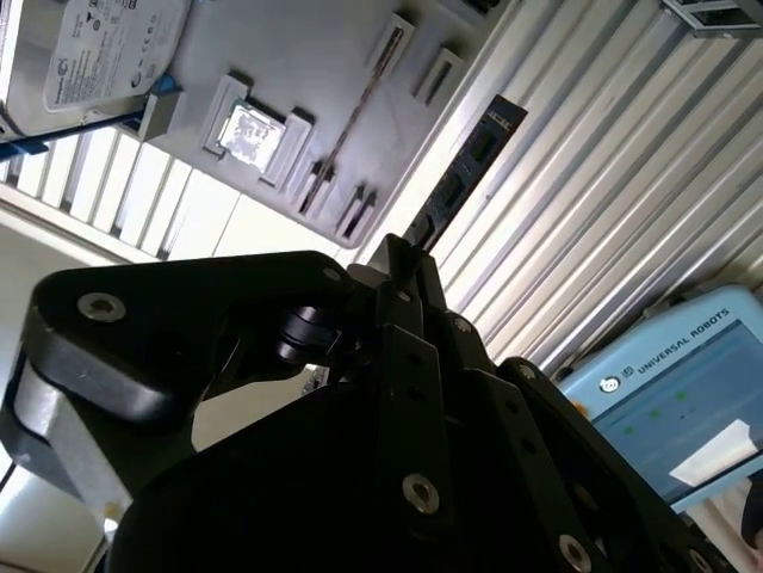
<question>What's the biggest dimension of the ram?
a: 2.0 inches b: 1.1 inches</question>
<answer>a</answer>
<question>At what distance from the camera does the ram appear?
a: 8.2 inches b: 5.5 inches</question>
<answer>b</answer>
